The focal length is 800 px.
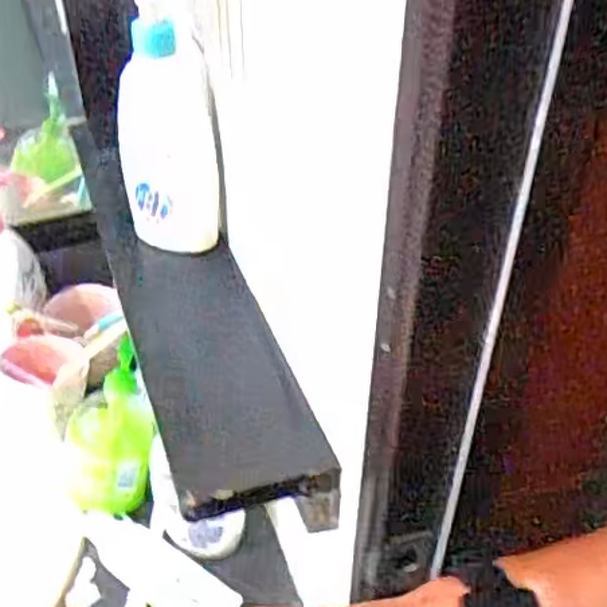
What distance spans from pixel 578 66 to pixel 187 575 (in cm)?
55.1

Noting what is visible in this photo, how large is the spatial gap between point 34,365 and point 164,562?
26.2 cm

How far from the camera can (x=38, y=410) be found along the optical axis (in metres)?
0.813

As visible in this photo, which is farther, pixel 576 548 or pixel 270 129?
pixel 270 129

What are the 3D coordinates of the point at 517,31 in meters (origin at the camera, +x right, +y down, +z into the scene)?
(0.073, -0.093, 0.292)

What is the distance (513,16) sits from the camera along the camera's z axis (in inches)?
11.21

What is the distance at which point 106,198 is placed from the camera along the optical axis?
0.735m

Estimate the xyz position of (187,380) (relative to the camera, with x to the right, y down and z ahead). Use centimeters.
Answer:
(-8.1, 5.4, 54.7)

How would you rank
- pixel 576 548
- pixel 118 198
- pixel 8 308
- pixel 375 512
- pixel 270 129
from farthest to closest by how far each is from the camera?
pixel 8 308 → pixel 118 198 → pixel 270 129 → pixel 375 512 → pixel 576 548

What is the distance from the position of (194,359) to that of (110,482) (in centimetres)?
22.3

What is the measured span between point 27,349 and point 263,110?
0.419 m

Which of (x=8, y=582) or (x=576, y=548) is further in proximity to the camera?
(x=8, y=582)

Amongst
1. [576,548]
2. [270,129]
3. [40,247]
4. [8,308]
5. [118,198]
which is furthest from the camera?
[40,247]

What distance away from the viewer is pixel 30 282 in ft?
2.769

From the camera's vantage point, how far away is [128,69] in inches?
22.98

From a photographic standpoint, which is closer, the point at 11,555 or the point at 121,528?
the point at 121,528

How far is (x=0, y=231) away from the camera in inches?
32.74

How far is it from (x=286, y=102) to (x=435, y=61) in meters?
0.237

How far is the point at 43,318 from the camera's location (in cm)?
84.2

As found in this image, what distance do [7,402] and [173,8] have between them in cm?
45.6

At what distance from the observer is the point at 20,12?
1281 millimetres

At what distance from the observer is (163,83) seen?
58.3 centimetres

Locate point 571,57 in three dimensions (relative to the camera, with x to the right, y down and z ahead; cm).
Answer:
(9.3, -8.6, 29.9)
